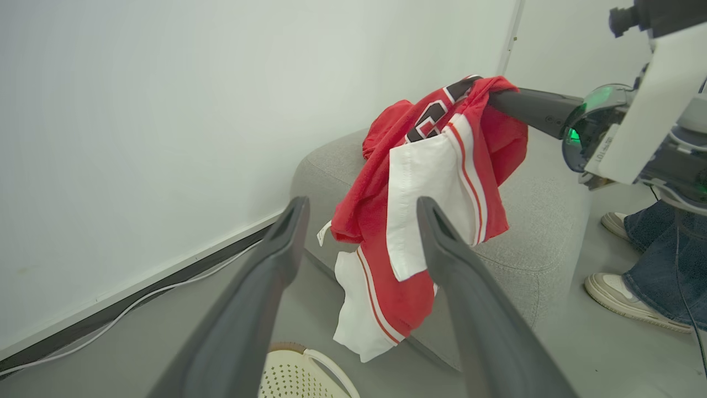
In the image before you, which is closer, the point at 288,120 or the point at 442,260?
the point at 442,260

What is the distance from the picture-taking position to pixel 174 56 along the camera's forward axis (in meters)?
0.45

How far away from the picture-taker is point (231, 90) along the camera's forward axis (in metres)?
0.55

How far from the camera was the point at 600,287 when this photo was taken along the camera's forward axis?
2.088 feet

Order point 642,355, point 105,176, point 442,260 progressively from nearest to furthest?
point 442,260 → point 105,176 → point 642,355

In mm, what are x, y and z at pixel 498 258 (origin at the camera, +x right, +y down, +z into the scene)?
(192, 90, 352)

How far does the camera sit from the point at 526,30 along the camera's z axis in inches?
51.47

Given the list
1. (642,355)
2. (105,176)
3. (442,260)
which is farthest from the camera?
(642,355)

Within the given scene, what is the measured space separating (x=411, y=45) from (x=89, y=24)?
2.779ft

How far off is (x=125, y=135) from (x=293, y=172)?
0.40 metres

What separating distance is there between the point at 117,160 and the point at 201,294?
0.34 metres

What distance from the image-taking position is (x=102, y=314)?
51.8 centimetres

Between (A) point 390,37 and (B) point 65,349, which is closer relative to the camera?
(B) point 65,349

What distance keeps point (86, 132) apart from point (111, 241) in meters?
0.21

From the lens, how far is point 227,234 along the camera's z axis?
692 mm

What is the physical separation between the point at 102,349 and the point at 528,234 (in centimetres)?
77.8

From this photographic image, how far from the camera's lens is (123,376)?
0.45m

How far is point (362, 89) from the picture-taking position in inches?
32.85

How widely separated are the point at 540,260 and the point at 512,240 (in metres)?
0.04

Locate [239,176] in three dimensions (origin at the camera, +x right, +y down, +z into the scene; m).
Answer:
(-0.275, -0.035, 0.654)

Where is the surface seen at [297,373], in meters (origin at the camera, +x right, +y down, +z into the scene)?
(-0.087, 0.287, 0.416)

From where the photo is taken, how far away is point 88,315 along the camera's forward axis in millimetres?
496
